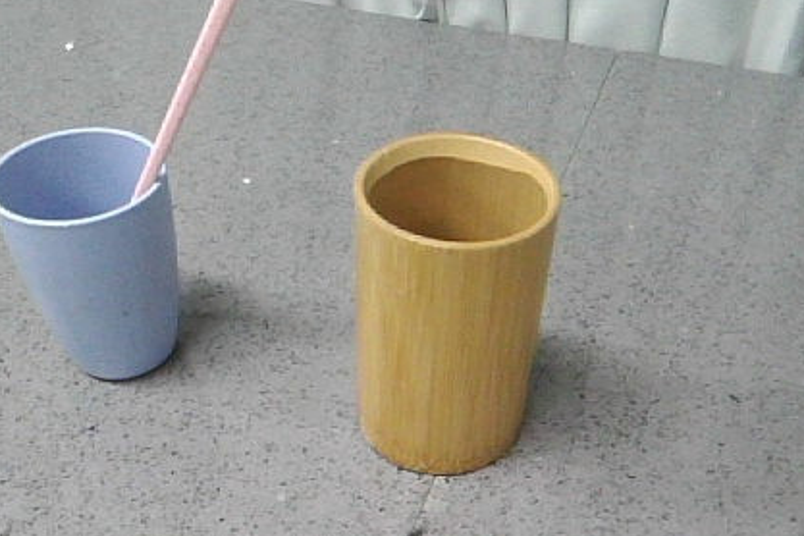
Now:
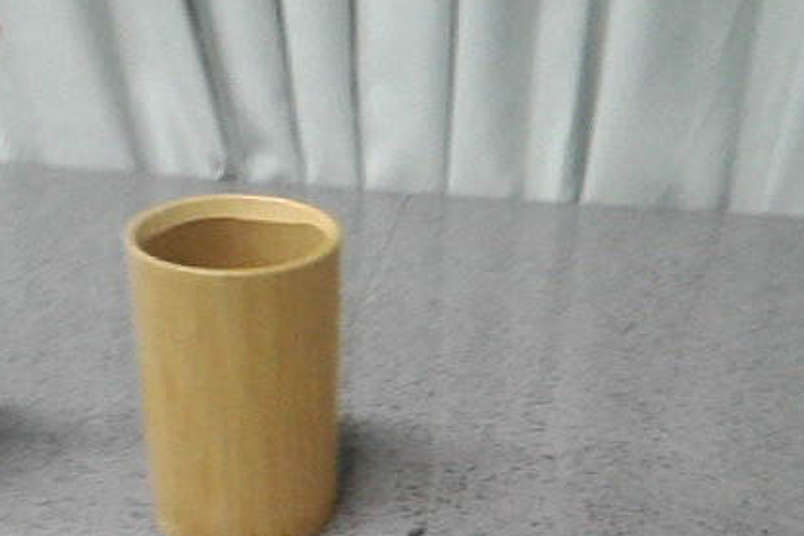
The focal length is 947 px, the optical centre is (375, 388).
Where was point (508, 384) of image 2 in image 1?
[700, 307]
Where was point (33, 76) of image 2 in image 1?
out of view
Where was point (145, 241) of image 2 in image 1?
[371, 186]
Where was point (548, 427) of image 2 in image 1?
[737, 362]
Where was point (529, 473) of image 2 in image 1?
[711, 413]
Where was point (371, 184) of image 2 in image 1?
[577, 37]
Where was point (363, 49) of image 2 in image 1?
out of view
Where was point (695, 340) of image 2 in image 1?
out of view
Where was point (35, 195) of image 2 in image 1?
[240, 30]
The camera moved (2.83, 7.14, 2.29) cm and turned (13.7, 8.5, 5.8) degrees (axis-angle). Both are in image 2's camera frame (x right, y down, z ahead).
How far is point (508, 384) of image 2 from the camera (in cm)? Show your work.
In image 1: (700, 307)
Lens distortion: small
With the camera's turn undone = (700, 307) rotated by (-13.7, -8.5, -5.8) degrees = (552, 509)
Shift in y = 509 - 384 = 125 px
Pixels from centre = 509 - 388 = 121 px
Depth = (focal length * move down - pixels from centre * move ahead) / shift = (947 * 7.14 - 121 * 2.29) / 125 = (6761.58 - 277.09) / 125 = 6484.49 / 125 = 51.9 cm
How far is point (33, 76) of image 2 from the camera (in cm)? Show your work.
In image 1: out of view, so can't triangulate
Depth ~ 78.8 cm
